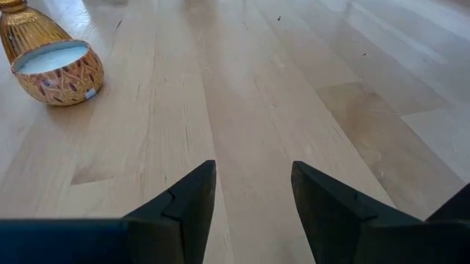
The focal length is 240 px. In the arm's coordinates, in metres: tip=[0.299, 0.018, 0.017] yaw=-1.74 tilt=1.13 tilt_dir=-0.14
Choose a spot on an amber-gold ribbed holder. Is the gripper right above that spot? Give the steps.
Amber-gold ribbed holder: at (30, 30)
Where the gripper would land: (257, 209)
Offset right in the picture ≈ -0.201 m
Offset up in the picture ≈ 0.159 m
Picture right, in the arm's axes = (cos(yaw), sin(yaw)) = (cos(-1.74), sin(-1.74)) = (-0.168, -0.986)
Picture up, in the arm's axes = (-sin(yaw), cos(yaw)) = (0.986, -0.168)
Move = offset right · picture right + offset up · picture up = -0.201 · (-0.168, -0.986) + 0.159 · (0.986, -0.168) = (0.191, 0.171) m
New position = tip + move = (0.299, 0.018) + (0.191, 0.171) = (0.490, 0.189) m
Distance to move = √(0.191² + 0.171²) = 0.256 m
Lined up (within 0.02 m)? 0.256 ≥ 0.02, so no
